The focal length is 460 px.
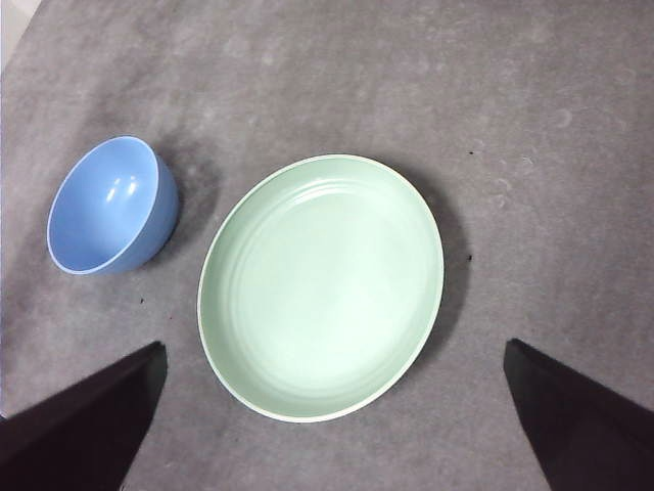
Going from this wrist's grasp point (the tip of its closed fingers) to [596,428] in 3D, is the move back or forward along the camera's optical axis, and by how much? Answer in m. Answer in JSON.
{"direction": "back", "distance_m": 0.038}

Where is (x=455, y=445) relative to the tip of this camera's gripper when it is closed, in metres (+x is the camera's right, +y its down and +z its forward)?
(0.073, 0.094, 0.160)

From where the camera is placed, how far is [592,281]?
282mm

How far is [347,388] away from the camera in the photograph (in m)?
0.315

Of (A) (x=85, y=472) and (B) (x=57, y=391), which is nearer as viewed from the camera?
(A) (x=85, y=472)

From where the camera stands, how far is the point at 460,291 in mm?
315

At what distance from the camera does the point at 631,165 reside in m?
0.296

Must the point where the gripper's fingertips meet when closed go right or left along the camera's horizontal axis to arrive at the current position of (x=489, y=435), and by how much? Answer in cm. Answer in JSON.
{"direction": "right", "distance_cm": 9.2}

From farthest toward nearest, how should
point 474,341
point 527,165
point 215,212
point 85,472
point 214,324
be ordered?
point 215,212
point 214,324
point 527,165
point 474,341
point 85,472

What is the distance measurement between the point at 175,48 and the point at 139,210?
0.214m

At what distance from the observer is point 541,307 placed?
0.290 m

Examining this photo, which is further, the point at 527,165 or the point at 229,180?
the point at 229,180

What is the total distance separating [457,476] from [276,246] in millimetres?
212

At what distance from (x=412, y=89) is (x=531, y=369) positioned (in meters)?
0.324

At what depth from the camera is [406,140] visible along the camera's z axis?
0.373 m

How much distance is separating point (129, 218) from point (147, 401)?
0.397 metres

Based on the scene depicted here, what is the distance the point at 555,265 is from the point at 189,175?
34.4 cm

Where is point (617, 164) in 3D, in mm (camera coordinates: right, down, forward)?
(182, -52, 299)

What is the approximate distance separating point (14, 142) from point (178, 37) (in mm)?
286

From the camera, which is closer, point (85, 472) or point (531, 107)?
point (85, 472)

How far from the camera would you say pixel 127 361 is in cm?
10.8

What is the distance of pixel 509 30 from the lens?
14.44 inches

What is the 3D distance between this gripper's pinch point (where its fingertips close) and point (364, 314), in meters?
0.216

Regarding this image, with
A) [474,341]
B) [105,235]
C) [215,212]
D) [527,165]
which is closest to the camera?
[474,341]

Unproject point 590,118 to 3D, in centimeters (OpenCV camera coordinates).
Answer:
(17.4, -8.6, 31.7)

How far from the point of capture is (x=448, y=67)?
0.380 metres

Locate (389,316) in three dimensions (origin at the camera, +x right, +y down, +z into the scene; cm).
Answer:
(3.9, 5.2, 33.0)
